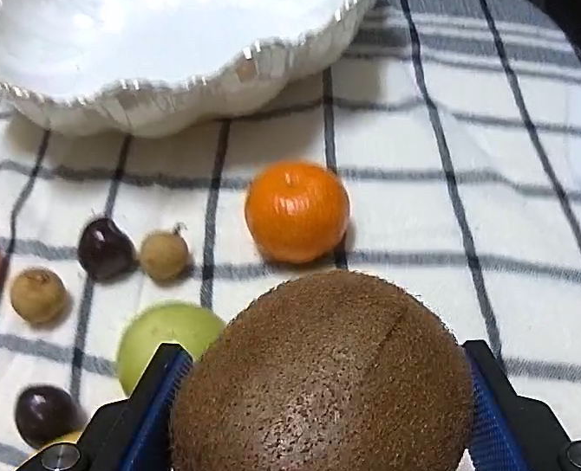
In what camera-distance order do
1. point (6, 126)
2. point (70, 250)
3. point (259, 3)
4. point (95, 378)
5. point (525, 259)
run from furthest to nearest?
point (259, 3) → point (6, 126) → point (70, 250) → point (525, 259) → point (95, 378)

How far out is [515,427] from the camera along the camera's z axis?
7.9 cm

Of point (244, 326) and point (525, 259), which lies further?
point (525, 259)

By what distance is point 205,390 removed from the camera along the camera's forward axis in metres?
0.089

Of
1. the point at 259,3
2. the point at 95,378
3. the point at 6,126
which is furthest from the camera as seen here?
the point at 259,3

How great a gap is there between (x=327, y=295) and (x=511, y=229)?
18.3 centimetres

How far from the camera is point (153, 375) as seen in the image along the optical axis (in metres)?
0.100

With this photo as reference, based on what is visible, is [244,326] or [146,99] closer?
[244,326]

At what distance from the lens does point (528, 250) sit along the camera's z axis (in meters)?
0.241

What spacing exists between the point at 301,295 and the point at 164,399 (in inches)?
1.28

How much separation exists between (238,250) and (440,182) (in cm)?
11.0

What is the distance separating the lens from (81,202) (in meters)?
0.281

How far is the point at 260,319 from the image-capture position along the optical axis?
9.8cm

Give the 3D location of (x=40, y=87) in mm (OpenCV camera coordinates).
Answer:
(-171, -98, 325)

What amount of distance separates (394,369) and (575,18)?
2.701 ft

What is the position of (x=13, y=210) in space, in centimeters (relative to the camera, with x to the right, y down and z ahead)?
(-16.1, -1.3, 28.0)

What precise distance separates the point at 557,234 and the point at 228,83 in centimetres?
17.8

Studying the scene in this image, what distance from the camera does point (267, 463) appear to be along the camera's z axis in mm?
78

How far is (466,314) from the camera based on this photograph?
225 mm

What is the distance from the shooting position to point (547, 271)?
0.765ft

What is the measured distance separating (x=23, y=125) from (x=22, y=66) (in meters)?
0.042

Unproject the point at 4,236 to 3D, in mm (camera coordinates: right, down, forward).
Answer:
(-160, 2, 269)

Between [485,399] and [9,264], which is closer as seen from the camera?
[485,399]
